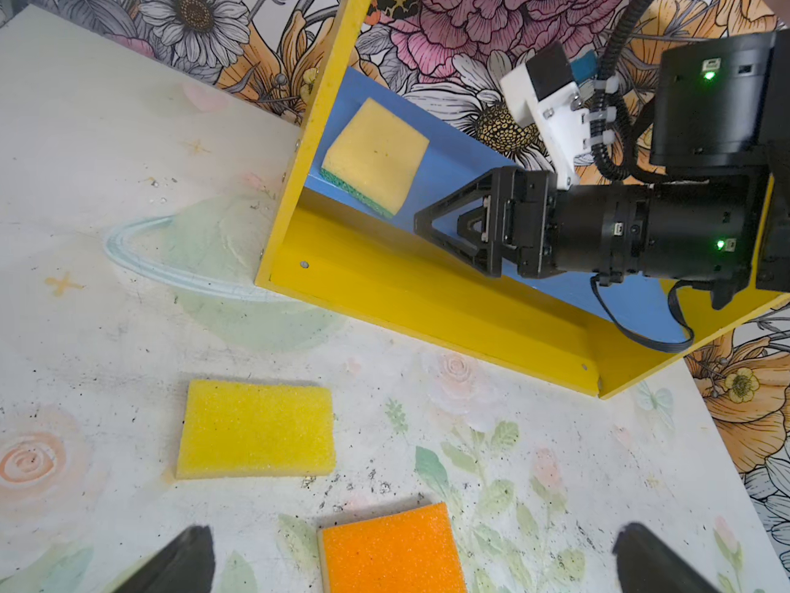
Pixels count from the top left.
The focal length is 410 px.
> With sorted(objs, key=lambda o: -o.x), would the yellow sponge @ (254, 429) appear after or before a detection at the image's centre column?
After.
> If the yellow sponge @ (254, 429) slid into the cream rectangular foam sponge @ (377, 150), which way would the cream rectangular foam sponge @ (377, 150) get knocked from the camera's view, right or left?
Right.
> Compared with the cream rectangular foam sponge @ (377, 150), does the orange sponge @ (393, 573) have more room between it and the photo's bottom edge?
No.
> After applying np.flipud to the image, which would appear lower, the orange sponge @ (393, 573) or the yellow sponge @ (254, 429)?
The yellow sponge.
